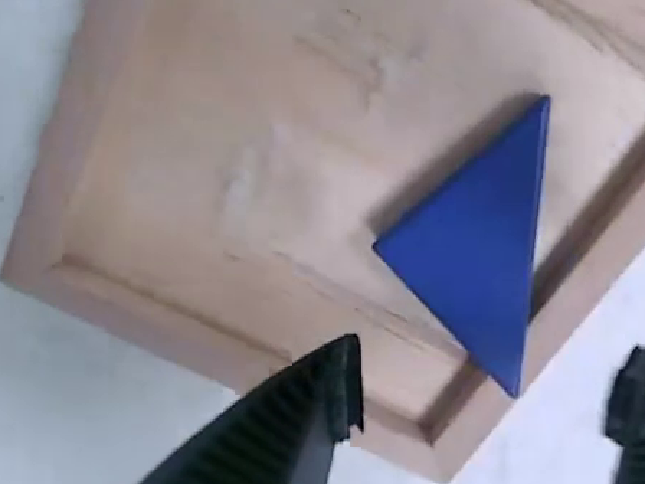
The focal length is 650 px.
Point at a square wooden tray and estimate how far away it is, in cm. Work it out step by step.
Pixel: (127, 133)
Opposite edges: (83, 11), (628, 263)
Apparent size = √((628 - 83)² + (263 - 11)²) = 600 px
Real size ≈ 12.4 cm
Distance from the camera = focal length · real size / apparent size = 650 · 12.4 / 600 = 13.4 cm
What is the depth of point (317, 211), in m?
0.144
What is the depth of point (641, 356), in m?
0.111
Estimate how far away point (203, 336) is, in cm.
16.0
